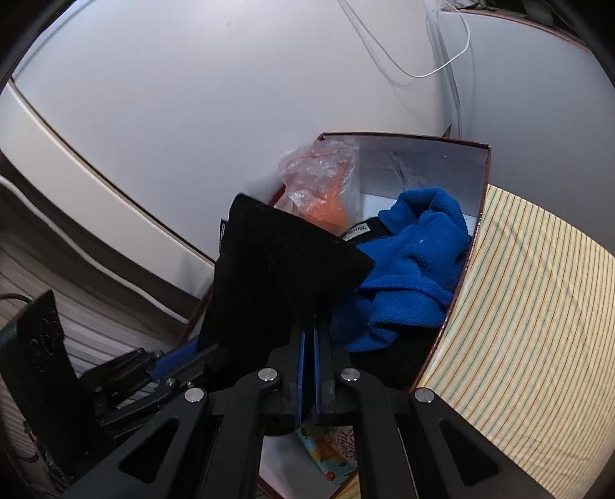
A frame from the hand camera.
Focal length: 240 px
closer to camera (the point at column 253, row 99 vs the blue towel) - The blue towel.
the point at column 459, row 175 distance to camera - 182 millimeters.
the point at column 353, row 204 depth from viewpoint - 257 millimeters.
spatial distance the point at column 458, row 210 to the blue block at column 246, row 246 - Not in the image.
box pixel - column 484, row 172
